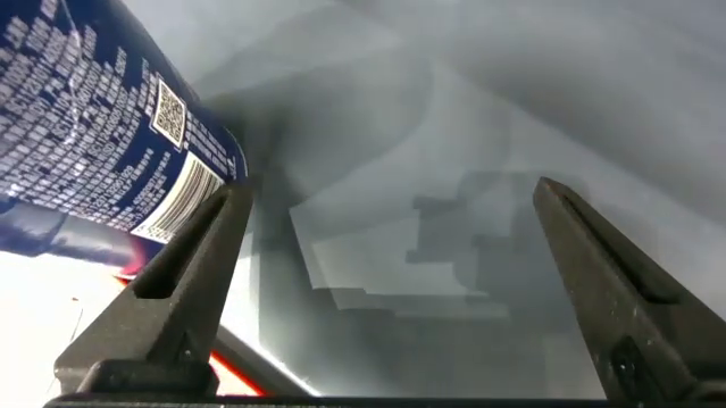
From where this photo was taken, how far away is point [264, 231]? Roughly is fine. Don't use digits. -> Fourteen centimetres.
please estimate depth for point [518, 304]
Roughly is fine. Don't use digits. -> Thirteen centimetres.
Is point [700, 274] at a shallower depth than point [587, 272]? -> No.
I'd like the distance from the camera to point [230, 60]. Roughly is fine. Don't use digits. -> Sixteen centimetres.
How far does point [519, 224] lie from the point of view of this shot? Roughly is fine. Don't use digits. -> Fourteen centimetres.
Between point [700, 274] and point [230, 60], what's the distance? Roughly is fine. Don't use digits. -> Twenty centimetres.
